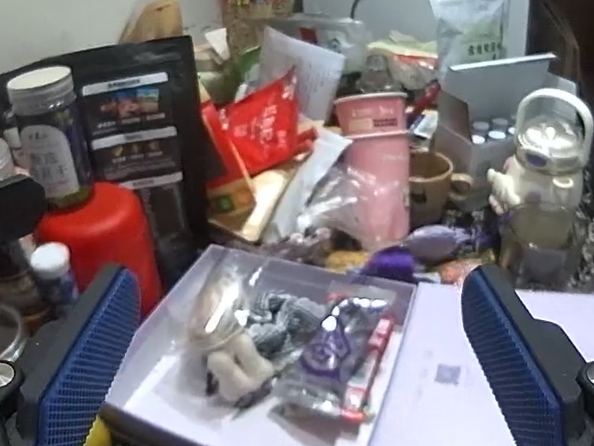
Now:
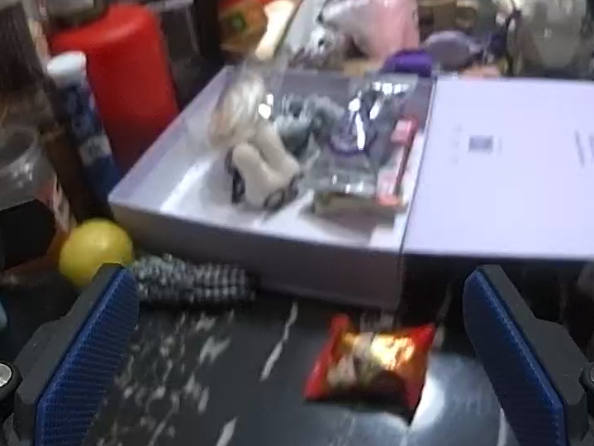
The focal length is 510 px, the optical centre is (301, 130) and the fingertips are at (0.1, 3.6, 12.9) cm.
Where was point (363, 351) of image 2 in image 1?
out of view
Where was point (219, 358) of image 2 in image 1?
out of view
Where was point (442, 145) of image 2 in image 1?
[412, 367]
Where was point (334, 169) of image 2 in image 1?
[303, 383]
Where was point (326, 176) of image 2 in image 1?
[296, 389]
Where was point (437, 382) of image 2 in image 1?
out of view
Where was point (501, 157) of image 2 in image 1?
[466, 391]
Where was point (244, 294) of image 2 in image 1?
out of view
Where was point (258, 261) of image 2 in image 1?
out of view
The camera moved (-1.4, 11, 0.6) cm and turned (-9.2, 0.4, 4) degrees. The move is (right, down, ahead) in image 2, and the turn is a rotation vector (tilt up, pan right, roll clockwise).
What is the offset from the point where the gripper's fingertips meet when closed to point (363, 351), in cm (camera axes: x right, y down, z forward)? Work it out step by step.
In image 1: out of view, so can't triangulate
Depth by eye ≈ 27.0 cm
Right of the camera ≈ 3.5 cm
Down from the camera ≈ 12.6 cm
Offset = (right, down, depth) - fingertips = (3.5, 12.6, 27.0) - (0.1, 3.6, 12.9) = (3.4, 9.0, 14.1) cm
If I closed now, would that point be between the fingertips? no
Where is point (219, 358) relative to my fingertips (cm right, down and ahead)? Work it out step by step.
In image 1: out of view, so can't triangulate
Depth by eye ≈ 30.7 cm
Right of the camera ≈ -5.4 cm
Down from the camera ≈ 14.9 cm
Offset = (right, down, depth) - fingertips = (-5.4, 14.9, 30.7) - (0.1, 3.6, 12.9) = (-5.5, 11.3, 17.8) cm
If I closed now, would that point be between the fingertips? no
